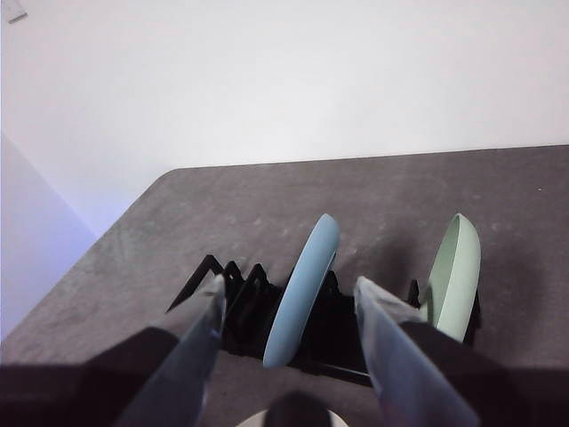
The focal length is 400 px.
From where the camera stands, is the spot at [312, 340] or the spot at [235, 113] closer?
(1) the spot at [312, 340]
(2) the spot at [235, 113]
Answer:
(1) the spot at [312, 340]
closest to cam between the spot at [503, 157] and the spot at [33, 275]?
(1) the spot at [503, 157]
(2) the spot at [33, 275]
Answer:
(1) the spot at [503, 157]
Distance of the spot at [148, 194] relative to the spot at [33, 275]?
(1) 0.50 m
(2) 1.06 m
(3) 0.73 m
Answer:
(3) 0.73 m
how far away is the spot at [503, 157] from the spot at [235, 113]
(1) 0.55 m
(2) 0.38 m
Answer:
(1) 0.55 m
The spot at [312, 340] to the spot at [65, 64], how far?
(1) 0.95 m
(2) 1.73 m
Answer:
(1) 0.95 m
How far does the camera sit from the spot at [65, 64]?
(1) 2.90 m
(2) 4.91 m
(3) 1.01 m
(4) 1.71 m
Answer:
(3) 1.01 m
